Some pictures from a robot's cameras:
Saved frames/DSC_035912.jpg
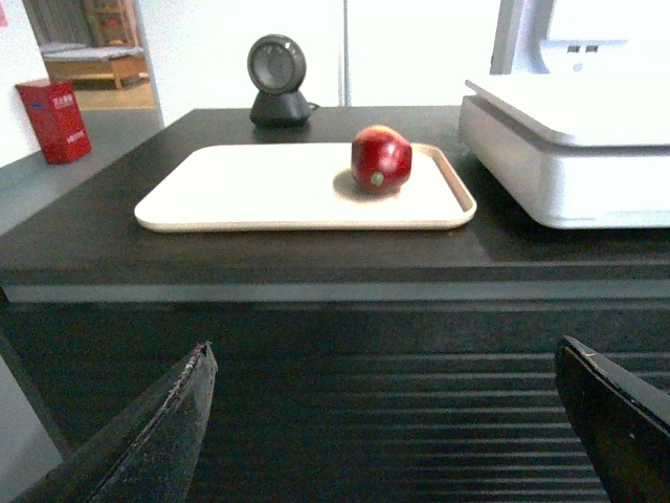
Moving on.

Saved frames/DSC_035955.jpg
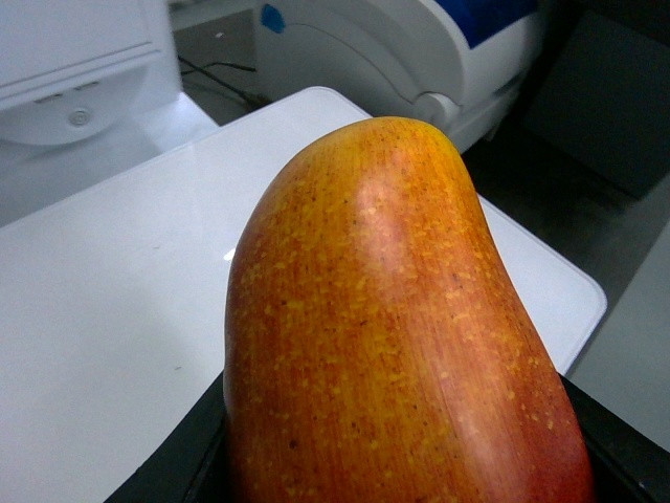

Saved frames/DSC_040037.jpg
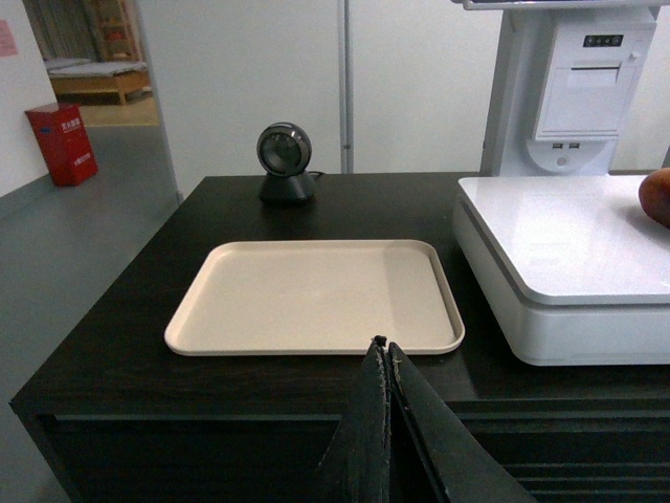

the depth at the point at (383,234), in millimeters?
630mm
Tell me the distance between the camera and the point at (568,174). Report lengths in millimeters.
646mm
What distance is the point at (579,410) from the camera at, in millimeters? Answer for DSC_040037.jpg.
362mm
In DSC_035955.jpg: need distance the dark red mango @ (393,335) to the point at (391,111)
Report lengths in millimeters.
322mm
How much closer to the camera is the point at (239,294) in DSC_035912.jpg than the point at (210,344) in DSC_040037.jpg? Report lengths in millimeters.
94mm
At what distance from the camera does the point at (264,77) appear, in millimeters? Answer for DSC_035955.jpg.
434mm
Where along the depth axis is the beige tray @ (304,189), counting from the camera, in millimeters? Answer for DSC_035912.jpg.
445mm
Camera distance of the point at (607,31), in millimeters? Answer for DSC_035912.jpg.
543mm
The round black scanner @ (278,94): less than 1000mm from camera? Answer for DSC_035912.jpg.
yes
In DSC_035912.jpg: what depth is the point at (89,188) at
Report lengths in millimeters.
471mm
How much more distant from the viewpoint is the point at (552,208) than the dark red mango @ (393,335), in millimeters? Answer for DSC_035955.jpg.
387mm
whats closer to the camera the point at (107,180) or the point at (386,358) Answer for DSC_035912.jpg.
the point at (386,358)
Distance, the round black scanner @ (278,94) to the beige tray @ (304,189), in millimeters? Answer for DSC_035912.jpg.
309mm
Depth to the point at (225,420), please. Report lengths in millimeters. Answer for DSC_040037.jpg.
380mm
